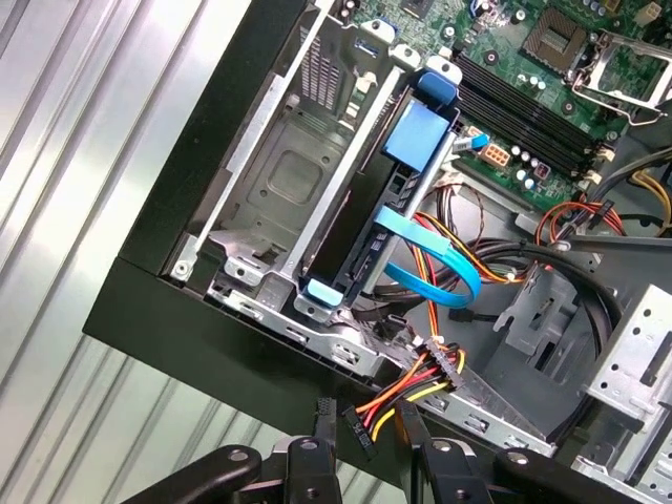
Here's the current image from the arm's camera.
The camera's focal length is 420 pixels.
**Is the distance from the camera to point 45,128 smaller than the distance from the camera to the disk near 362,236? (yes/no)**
no

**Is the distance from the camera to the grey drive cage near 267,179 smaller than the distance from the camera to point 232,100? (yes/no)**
no

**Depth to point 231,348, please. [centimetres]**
about 17.2 centimetres

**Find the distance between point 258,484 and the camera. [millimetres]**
about 95 millimetres

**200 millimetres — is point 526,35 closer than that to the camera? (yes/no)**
no

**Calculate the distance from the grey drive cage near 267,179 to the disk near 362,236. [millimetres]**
about 166 millimetres

